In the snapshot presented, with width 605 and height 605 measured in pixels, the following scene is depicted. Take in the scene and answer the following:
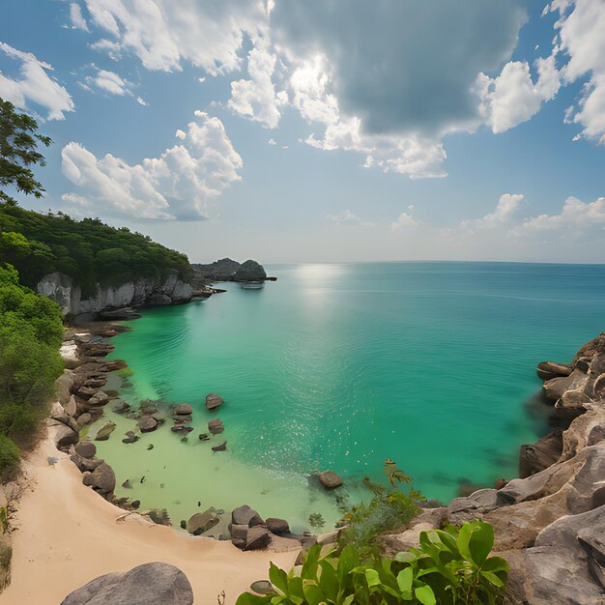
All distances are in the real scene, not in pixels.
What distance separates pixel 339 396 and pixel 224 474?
37.8 ft

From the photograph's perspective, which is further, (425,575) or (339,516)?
(339,516)

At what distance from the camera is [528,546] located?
5.38m

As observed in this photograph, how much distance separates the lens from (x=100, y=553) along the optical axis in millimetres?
8102

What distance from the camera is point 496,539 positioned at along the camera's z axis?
5812mm

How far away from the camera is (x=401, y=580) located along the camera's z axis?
11.2ft

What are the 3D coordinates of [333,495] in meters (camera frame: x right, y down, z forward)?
(1.47, 9.05, 12.65)

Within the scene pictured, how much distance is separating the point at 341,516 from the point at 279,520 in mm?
2691

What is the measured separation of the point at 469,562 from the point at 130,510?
1284 cm

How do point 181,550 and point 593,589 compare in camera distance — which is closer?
point 593,589

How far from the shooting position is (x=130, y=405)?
1995cm

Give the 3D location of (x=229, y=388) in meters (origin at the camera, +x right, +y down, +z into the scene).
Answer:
(-6.49, 7.61, 23.98)

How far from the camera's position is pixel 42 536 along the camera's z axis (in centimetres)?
851

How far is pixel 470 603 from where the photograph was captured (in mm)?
3535

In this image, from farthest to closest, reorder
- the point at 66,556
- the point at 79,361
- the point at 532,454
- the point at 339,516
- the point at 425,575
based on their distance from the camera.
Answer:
the point at 79,361 > the point at 532,454 > the point at 339,516 > the point at 66,556 > the point at 425,575

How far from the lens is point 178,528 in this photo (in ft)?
34.3

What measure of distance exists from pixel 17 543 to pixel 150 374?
63.8 ft

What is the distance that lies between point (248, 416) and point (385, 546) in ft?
48.8

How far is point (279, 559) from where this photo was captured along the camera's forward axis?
845cm

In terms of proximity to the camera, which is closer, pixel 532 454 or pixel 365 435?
pixel 532 454

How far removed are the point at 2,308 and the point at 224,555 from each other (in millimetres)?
19649

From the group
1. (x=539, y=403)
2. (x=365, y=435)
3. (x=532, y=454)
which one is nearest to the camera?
(x=532, y=454)

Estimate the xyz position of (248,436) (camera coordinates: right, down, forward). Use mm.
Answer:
(-3381, 8437, 16984)
